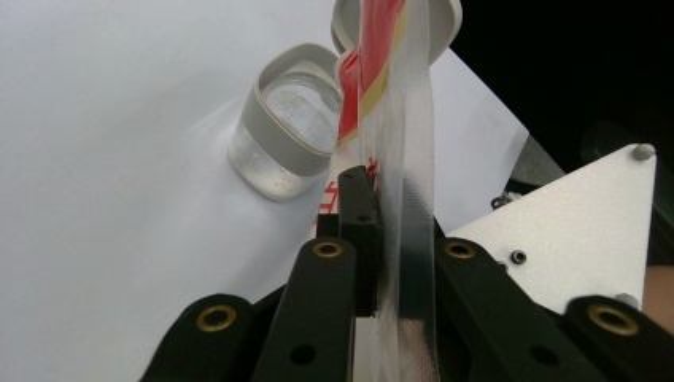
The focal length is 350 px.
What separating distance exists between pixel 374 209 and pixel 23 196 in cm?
25.3

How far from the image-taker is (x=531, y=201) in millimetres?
122

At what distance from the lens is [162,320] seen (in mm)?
235

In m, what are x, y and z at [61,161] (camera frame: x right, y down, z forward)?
(-0.193, -0.021, 0.239)

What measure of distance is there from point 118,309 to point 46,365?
0.044 metres

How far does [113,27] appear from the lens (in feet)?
0.933

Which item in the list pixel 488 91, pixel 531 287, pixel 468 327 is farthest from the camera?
pixel 488 91

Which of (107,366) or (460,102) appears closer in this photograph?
(107,366)

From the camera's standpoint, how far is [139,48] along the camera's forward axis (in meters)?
0.288

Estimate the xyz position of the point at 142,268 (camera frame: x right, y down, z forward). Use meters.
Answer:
(-0.136, 0.054, 0.240)

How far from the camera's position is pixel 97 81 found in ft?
0.872

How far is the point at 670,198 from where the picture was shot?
37.9 cm

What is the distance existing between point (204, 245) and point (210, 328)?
0.722 ft

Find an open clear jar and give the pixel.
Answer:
(290, 131)

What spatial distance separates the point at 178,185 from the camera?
10.50 inches

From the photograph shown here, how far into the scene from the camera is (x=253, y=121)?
21.7 centimetres

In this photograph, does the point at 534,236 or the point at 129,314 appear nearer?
the point at 534,236

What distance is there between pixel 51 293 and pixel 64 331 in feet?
0.083
